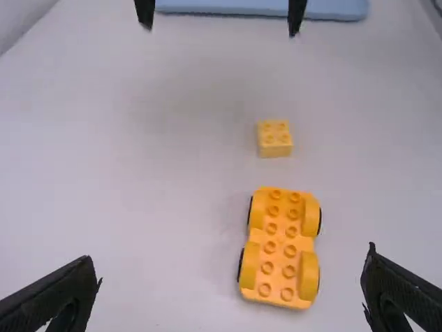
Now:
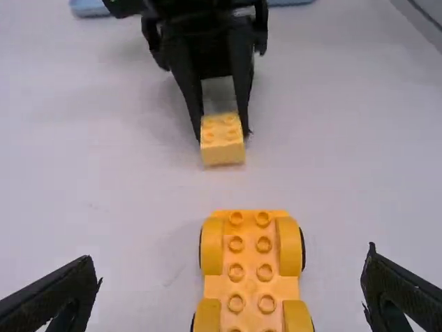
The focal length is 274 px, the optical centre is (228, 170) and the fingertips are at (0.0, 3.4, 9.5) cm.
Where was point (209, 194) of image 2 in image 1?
[259, 175]
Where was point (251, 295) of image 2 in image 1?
[280, 244]
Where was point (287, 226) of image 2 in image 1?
[311, 204]
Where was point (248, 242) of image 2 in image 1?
[283, 211]
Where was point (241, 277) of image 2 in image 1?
[275, 232]
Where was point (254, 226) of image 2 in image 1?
[288, 201]
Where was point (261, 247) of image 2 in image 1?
[291, 215]
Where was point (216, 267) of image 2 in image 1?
[259, 223]
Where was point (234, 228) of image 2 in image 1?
[274, 201]
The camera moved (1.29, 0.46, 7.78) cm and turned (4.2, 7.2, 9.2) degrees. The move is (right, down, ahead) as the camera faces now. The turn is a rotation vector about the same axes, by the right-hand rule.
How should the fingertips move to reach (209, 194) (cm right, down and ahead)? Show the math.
Match in image 1: (259, 175)
Lens distortion: small
With the camera's turn undone = (259, 175) rotated by (-4.2, -7.2, -9.2) degrees = (227, 193)
Parallax in x = 227 - 209 = 18 px
Pixels from centre = 227 - 228 = -1 px
Depth = (focal length * move right - pixels from centre * move ahead) / parallax = (274 * 1.29 - (-1) * 7.78) / 18 = (353.46 - (-7.78)) / 18 = 361.24 / 18 = 20.1 cm
Right of the camera = (x - centre x) * depth / focal length = (209 - 228) * 20.1 / 274 = -1.4 cm
Down from the camera = (y - centre y) * depth / focal length = (194 - 170) * 20.1 / 274 = 1.8 cm
Offset = (right, down, depth) - fingertips = (-1.4, 1.8, 20.1) - (0.0, 3.4, 9.5) = (-1.4, -1.6, 10.6) cm
Would the fingertips close on that exact spot? no
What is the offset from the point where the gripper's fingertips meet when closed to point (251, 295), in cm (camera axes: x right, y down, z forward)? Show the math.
Match in image 1: (280, 244)
Lens distortion: small
With the camera's turn undone = (280, 244) rotated by (-4.2, -7.2, -9.2) degrees = (259, 258)
Parallax in y = 258 - 295 = -37 px
Pixels from centre = 258 - 170 = 88 px
Depth = (focal length * move down - pixels from centre * move ahead) / parallax = (274 * 0.46 - 88 * 7.78) / (-37) = (126.04 - 684.64) / (-37) = -558.6 / (-37) = 15.1 cm
Right of the camera = (x - centre x) * depth / focal length = (251 - 228) * 15.1 / 274 = 1.3 cm
Down from the camera = (y - centre y) * depth / focal length = (295 - 170) * 15.1 / 274 = 6.9 cm
Offset = (right, down, depth) - fingertips = (1.3, 6.9, 15.1) - (0.0, 3.4, 9.5) = (1.3, 3.5, 5.6) cm
Would the fingertips close on that exact spot? no
